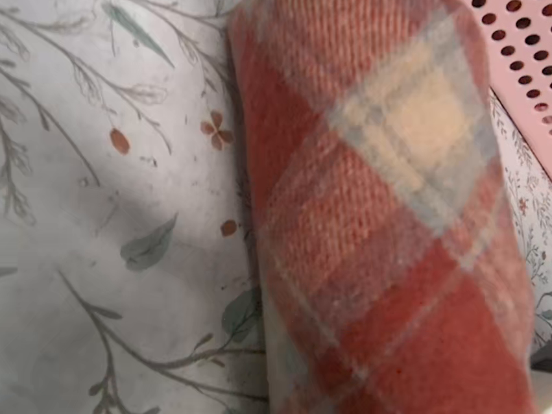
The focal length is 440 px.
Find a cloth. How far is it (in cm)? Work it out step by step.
Position in the image: (391, 263)
Edge pixels: (265, 321), (532, 296)
Size in pixels = sqrt((532 - 265)**2 + (321 - 296)**2) = 268 px
True size ~ 7.7 cm
Distance = focal length * true size / size in pixels = 440 * 7.7 / 268 = 12.6 cm
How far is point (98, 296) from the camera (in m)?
0.13
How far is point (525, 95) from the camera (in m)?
0.33
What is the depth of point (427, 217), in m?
0.12
